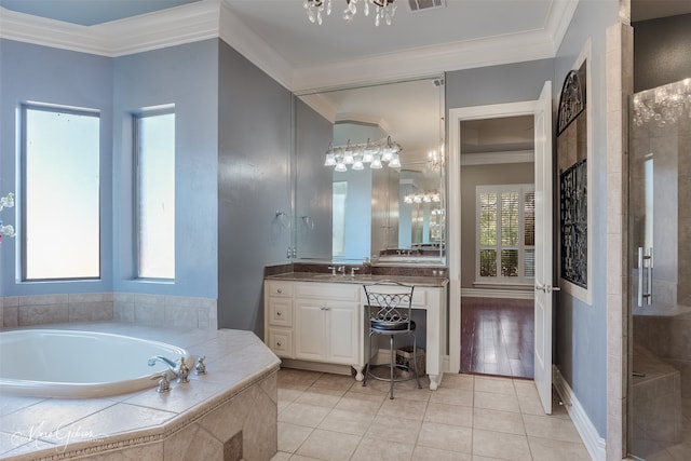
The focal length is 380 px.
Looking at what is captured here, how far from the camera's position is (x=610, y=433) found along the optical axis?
1.84 meters

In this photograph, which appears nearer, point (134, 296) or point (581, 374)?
point (581, 374)

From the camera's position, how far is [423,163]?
3607mm

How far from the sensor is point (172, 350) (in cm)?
228

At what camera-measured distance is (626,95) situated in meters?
1.80

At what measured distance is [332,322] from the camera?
3.27 meters

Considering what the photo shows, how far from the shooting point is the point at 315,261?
392 centimetres

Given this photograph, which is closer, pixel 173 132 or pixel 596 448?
pixel 596 448

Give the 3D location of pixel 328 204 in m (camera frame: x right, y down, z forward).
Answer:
(-0.18, -0.27, 3.94)

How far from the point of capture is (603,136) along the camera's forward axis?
1.98 metres

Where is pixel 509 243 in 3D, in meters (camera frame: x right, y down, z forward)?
(3.17, 0.25, 7.29)

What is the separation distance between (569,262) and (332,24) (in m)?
2.58

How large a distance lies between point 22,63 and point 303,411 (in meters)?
3.36

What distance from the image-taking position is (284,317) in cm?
341

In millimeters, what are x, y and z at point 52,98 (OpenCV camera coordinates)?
(-2316, -1041, 2973)

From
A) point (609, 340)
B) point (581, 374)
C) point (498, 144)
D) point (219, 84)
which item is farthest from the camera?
point (498, 144)

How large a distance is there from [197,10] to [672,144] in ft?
10.2

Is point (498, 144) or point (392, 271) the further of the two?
point (498, 144)

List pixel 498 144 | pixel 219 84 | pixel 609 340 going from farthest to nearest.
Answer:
pixel 498 144 → pixel 219 84 → pixel 609 340

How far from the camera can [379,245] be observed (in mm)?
3744

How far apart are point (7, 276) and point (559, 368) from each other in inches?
169

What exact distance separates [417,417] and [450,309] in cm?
112

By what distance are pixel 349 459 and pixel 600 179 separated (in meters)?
2.04
